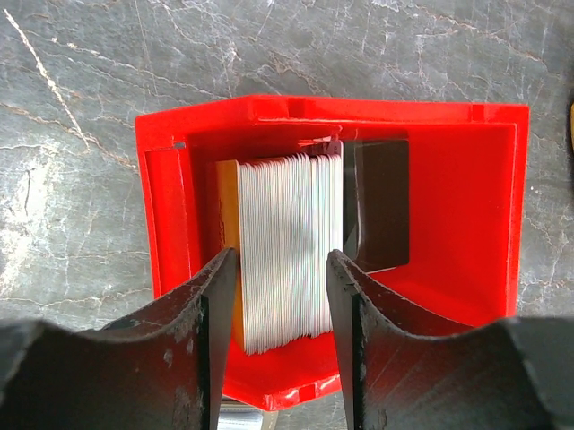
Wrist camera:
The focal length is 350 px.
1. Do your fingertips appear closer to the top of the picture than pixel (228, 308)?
Yes.
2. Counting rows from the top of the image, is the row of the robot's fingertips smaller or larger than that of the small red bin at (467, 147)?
The row number is larger for the robot's fingertips.
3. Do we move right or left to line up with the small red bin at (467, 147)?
Right, that's it.
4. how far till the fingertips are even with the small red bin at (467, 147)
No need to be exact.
0.07 m or so.
